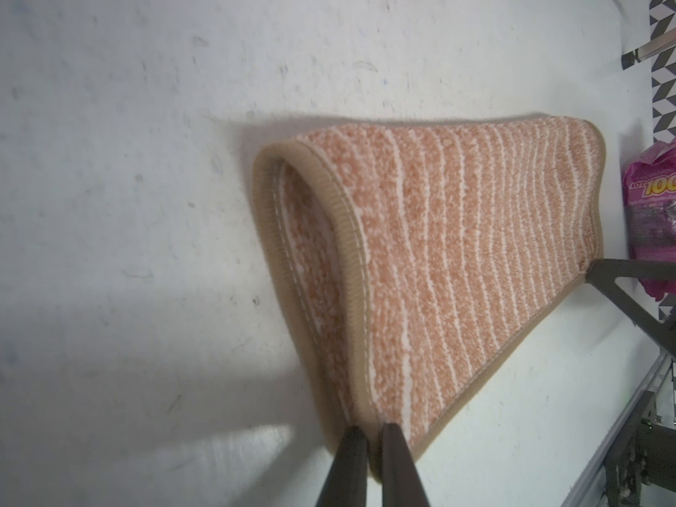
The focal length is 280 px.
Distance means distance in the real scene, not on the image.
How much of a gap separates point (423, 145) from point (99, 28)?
0.334 ft

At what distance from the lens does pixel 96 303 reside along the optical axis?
0.220 feet

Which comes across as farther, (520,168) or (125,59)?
(520,168)

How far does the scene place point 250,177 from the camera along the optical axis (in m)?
0.09

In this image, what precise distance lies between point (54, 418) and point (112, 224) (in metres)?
0.04

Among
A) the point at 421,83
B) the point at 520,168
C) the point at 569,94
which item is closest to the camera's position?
the point at 421,83

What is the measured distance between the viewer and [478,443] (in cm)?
15.3

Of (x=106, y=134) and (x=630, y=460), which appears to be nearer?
(x=106, y=134)

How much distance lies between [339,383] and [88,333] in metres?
0.07

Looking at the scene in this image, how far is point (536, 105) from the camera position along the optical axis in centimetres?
20.9

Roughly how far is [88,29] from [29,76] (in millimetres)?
17

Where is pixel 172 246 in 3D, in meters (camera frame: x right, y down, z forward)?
(-0.044, -0.002, 0.076)

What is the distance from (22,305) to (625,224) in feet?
1.58

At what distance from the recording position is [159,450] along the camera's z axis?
0.239 ft

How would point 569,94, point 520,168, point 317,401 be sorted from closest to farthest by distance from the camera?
point 317,401, point 520,168, point 569,94

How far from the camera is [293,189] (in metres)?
0.09

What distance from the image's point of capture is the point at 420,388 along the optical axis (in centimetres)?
9.9

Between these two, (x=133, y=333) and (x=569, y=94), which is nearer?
(x=133, y=333)

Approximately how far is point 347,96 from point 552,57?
22.1 cm

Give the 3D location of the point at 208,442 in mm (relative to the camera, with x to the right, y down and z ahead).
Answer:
(-37, 50, 80)

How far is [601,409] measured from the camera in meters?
0.27

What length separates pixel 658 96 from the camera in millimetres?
484

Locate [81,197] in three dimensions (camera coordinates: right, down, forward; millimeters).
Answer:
(-60, -12, 66)
